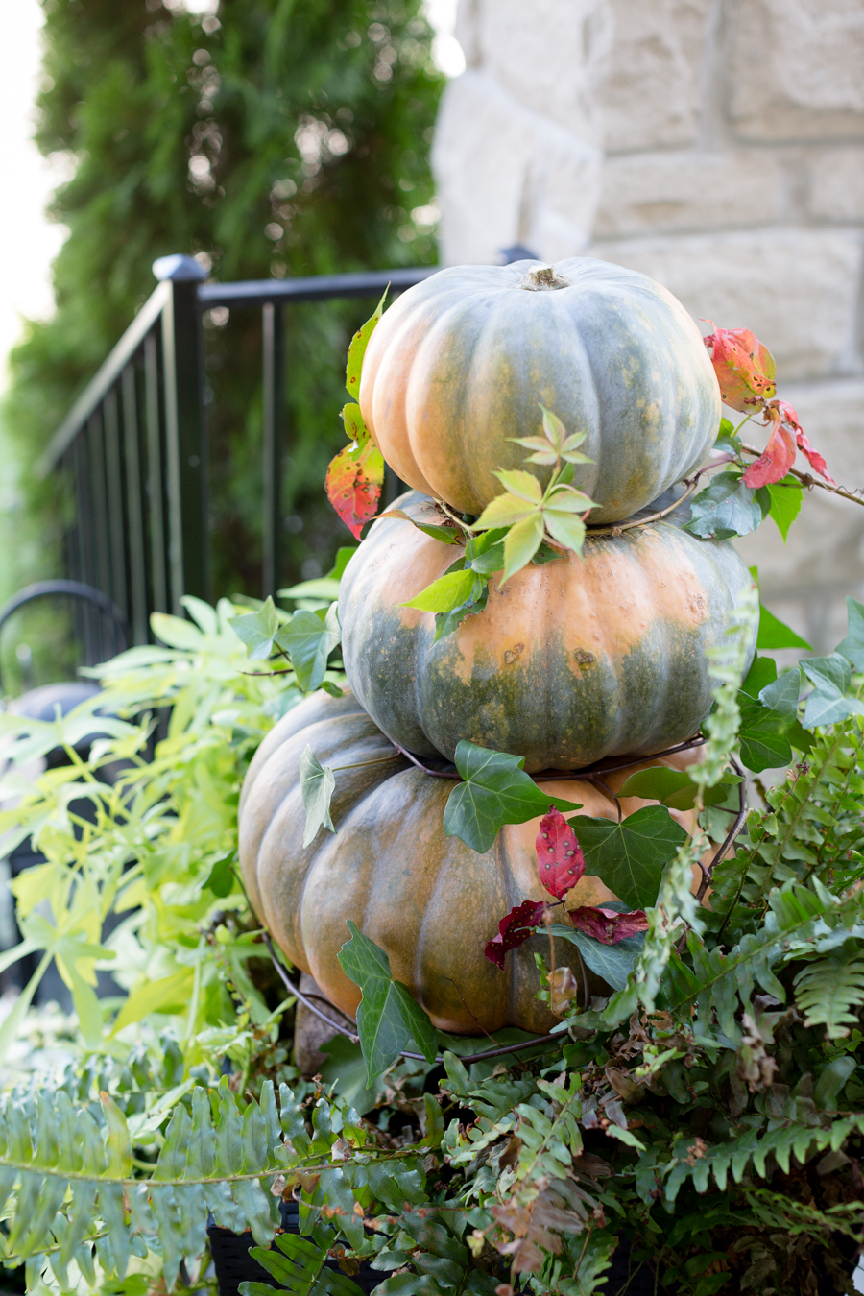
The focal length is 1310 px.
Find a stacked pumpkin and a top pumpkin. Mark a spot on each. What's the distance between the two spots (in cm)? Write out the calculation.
Stacked pumpkin: at (515, 652), depth ≈ 90.0 cm
Top pumpkin: at (531, 360), depth ≈ 86.3 cm
Difference in the image plane ≈ 19.2 cm
Depth difference = 90.0 - 86.3 = 3.7 cm
Distance = √(difference in the image plane² + depth difference²) = √(19.2² + 3.7²) = 19.6 cm
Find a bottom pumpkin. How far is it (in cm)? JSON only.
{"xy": [399, 870], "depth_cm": 95.8}
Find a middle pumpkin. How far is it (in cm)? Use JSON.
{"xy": [541, 645], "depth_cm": 90.2}
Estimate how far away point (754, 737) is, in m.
0.91
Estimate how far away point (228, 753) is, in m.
1.30
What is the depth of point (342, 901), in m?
0.97
